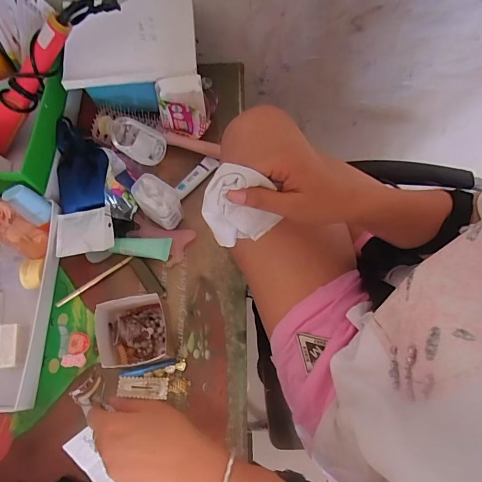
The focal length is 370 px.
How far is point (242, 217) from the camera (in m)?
0.319
